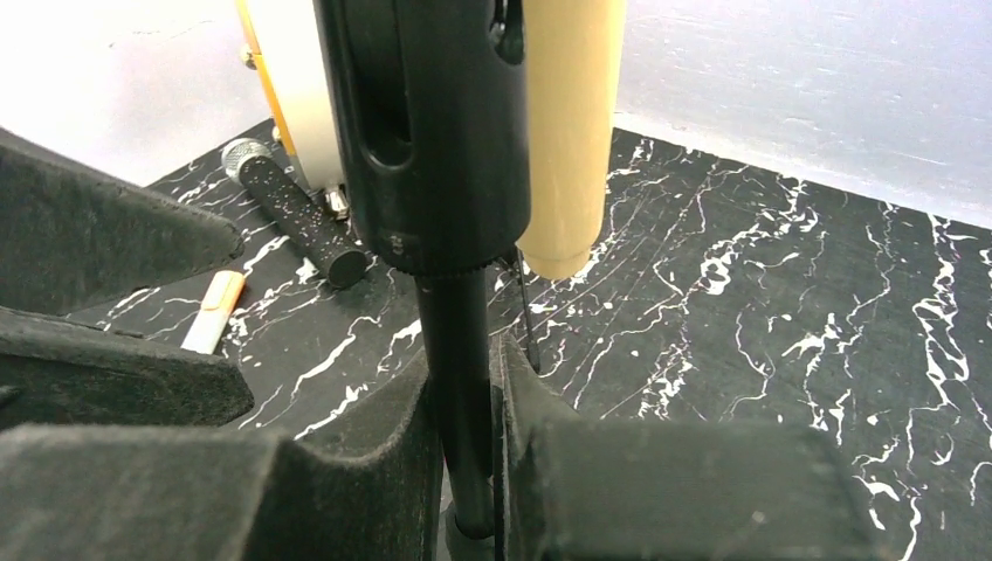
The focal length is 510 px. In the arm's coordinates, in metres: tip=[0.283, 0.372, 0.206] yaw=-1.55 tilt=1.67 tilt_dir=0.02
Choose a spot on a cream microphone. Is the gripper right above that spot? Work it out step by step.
Cream microphone: at (573, 40)
Where the gripper would land: (507, 558)
Gap right in the picture ≈ 0.030 m
Gap up in the picture ≈ 0.020 m
Picture right, in the arm's axes = (cos(yaw), sin(yaw)) = (cos(-1.55), sin(-1.55)) = (0.021, -1.000)
Picture up, in the arm's axes = (-sin(yaw), cos(yaw)) = (1.000, 0.021)
Move = gap right × picture right + gap up × picture up = 0.030 × (0.021, -1.000) + 0.020 × (1.000, 0.021) = (0.021, -0.030) m
New position = tip + move = (0.283, 0.372) + (0.021, -0.030) = (0.304, 0.342) m
Distance to move = √(0.021² + (-0.030)²) = 0.037 m
Lined up (within 0.02 m)? 0.037 ≥ 0.02, so no
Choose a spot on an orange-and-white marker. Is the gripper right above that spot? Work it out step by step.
Orange-and-white marker: at (218, 303)
Where the gripper would land: (507, 558)
Gap right in the picture ≈ -0.226 m
Gap up in the picture ≈ 0.187 m
Picture right, in the arm's axes = (cos(yaw), sin(yaw)) = (cos(-1.55), sin(-1.55)) = (0.021, -1.000)
Picture up, in the arm's axes = (-sin(yaw), cos(yaw)) = (1.000, 0.021)
Move = gap right × picture right + gap up × picture up = -0.226 × (0.021, -1.000) + 0.187 × (1.000, 0.021) = (0.182, 0.230) m
New position = tip + move = (0.283, 0.372) + (0.182, 0.230) = (0.465, 0.602) m
Distance to move = √(0.182² + 0.230²) = 0.293 m
Lined up (within 0.02 m)? 0.293 ≥ 0.02, so no
